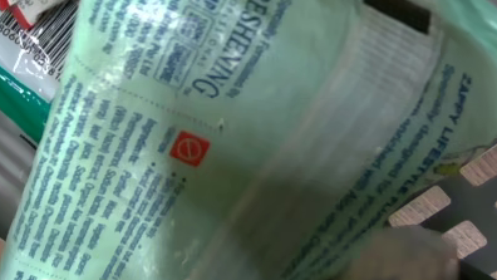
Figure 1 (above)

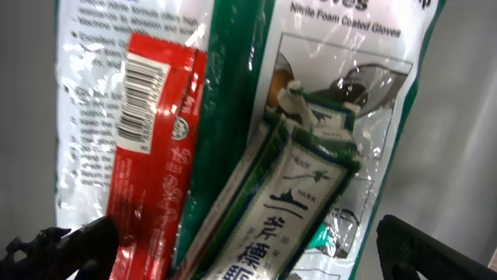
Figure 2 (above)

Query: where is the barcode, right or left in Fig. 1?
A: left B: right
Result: A: left
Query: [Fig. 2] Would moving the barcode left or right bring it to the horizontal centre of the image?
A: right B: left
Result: A: right
